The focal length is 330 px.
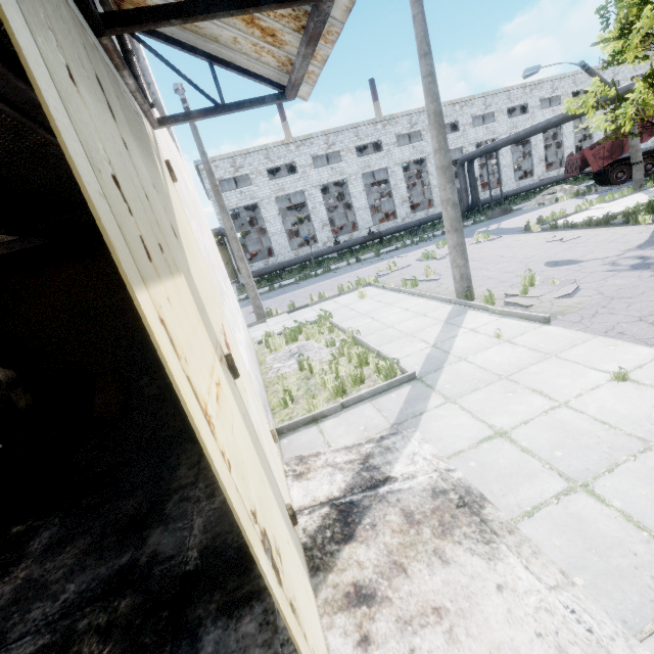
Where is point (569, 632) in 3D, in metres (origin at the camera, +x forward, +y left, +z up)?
(2.20, -1.64, -2.06)

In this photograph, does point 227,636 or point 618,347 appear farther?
point 618,347

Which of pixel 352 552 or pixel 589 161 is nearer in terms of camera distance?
pixel 352 552

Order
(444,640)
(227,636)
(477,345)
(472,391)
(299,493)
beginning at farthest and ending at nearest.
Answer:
(477,345), (472,391), (299,493), (227,636), (444,640)

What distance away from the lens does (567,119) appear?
18.5m

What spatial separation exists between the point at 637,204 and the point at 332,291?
13.6 m

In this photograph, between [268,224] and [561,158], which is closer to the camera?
[268,224]

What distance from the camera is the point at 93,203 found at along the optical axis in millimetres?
883

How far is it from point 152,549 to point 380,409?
138 inches

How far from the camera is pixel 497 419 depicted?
4430 millimetres

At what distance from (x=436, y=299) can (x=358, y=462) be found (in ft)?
23.7

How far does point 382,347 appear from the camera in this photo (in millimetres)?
7832

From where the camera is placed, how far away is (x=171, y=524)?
3.72 meters

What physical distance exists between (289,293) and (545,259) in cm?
1267

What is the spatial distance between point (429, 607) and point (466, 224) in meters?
29.4

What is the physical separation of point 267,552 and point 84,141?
1.70 m

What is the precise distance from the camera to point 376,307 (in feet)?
37.2

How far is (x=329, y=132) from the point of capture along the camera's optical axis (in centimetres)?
3052

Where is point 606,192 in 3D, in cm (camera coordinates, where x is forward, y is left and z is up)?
(2180, -1863, 896)

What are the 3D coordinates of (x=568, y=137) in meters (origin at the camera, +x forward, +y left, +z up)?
(38.03, -28.11, 22.05)

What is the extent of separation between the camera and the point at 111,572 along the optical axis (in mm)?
3318

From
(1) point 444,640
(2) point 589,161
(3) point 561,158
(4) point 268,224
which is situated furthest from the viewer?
(3) point 561,158

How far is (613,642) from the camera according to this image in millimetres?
2131
